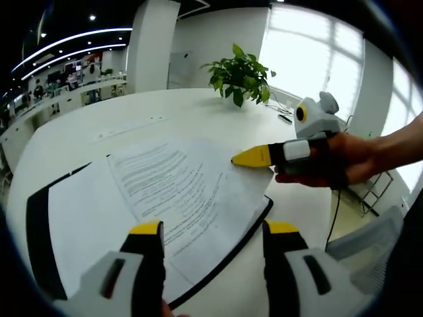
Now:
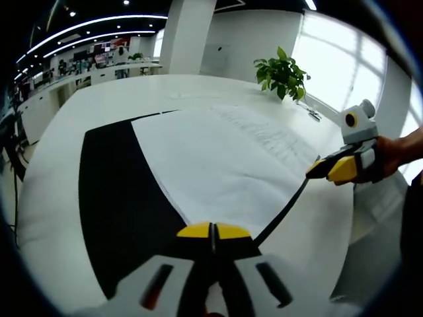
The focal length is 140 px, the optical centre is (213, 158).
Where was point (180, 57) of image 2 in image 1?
[144, 71]
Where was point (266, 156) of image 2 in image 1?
hidden
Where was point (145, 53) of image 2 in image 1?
[117, 68]
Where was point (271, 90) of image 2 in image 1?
[226, 97]
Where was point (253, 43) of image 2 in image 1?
[219, 45]
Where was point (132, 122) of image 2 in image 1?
[49, 189]
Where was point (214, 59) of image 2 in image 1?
[180, 67]
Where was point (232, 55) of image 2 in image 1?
[198, 61]
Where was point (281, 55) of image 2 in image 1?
[238, 53]
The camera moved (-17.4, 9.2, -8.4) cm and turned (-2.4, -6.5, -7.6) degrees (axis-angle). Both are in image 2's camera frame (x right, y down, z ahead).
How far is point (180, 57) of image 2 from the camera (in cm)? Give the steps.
In image 1: (144, 71)
Lens distortion: too large to triangulate
Depth: about 213.2 cm
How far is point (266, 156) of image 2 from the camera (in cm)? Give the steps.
In image 1: hidden, so can't triangulate
Depth: about 23.2 cm
